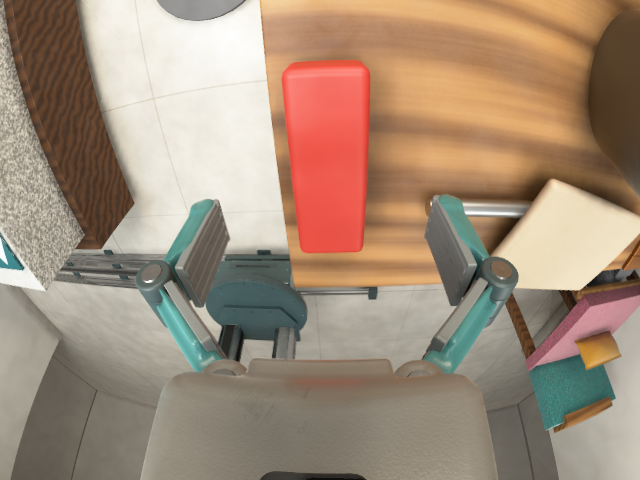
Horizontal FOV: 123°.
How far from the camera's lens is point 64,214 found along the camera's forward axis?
710 millimetres

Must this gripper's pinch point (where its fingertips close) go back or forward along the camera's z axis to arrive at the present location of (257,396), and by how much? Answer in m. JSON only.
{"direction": "back", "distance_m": 0.085}

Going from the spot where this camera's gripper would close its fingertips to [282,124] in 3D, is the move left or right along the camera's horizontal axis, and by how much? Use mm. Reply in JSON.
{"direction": "left", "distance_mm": 29}

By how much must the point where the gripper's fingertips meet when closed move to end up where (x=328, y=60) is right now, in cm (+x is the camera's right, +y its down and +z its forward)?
(0.3, -10.0, 2.5)

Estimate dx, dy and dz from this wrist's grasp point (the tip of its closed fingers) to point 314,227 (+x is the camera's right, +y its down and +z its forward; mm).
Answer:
(-7, 2, 78)

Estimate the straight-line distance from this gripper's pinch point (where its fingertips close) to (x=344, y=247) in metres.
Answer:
0.093

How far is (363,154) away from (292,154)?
0.043m

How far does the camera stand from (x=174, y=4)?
0.605 meters

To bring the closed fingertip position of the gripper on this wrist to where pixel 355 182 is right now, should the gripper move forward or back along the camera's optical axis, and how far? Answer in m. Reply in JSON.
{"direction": "forward", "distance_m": 0.052}

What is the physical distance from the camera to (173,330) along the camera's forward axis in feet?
0.281

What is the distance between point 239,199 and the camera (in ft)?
3.623

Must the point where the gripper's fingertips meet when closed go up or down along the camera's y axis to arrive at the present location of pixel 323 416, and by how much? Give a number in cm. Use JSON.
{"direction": "down", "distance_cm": 4.3}

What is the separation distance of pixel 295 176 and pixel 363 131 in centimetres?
5.2

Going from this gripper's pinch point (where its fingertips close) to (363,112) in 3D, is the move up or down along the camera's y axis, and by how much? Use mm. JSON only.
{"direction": "up", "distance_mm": 61}

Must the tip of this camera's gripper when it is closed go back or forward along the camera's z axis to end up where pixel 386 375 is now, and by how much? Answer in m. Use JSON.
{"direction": "back", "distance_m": 0.078}

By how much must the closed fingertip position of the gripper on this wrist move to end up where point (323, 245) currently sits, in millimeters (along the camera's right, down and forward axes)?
(0, 15, 89)

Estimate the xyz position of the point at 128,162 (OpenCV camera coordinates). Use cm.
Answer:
(-75.8, -30.7, 98.4)

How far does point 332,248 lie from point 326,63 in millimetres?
132

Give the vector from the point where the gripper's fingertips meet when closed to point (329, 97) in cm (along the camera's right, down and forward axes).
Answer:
(0.3, -6.8, 1.6)

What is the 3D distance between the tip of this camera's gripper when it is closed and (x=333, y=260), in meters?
0.153
